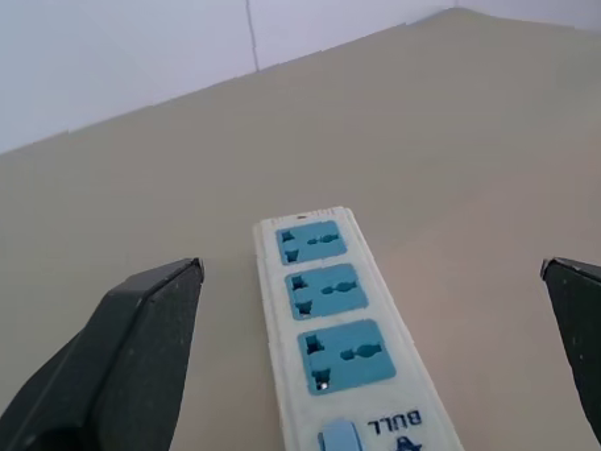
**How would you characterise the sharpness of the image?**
The image is somewhat soft, although the main shapes remain clear.

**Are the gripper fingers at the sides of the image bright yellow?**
No, they are black.

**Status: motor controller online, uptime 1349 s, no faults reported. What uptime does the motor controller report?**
The motor controller reports an uptime of 1349 s.

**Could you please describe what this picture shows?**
The picture shows a white power strip with blue sockets lying on a plain beige surface, with dark gripper fingers at the left and right edges and a pale wall behind.

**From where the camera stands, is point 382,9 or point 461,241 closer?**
point 461,241

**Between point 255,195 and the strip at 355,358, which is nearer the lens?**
strip at 355,358

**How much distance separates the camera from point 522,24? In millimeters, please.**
724

